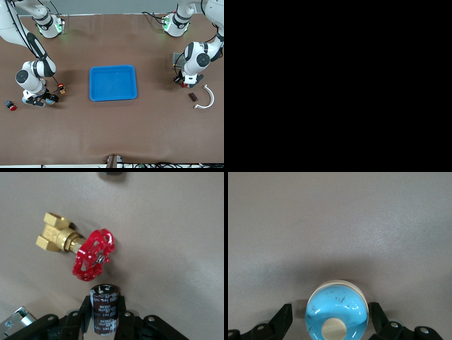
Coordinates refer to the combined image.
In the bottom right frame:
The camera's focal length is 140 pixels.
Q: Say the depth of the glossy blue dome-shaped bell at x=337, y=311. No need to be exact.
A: 109 millimeters.
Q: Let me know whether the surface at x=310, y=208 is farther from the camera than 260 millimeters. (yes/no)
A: No.
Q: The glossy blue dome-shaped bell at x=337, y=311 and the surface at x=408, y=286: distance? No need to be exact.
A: 82 millimeters.
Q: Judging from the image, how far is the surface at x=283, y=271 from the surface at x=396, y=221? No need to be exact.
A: 133 millimeters.
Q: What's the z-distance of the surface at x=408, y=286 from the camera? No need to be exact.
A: 141 millimeters.
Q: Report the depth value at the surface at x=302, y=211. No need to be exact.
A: 148 millimeters.
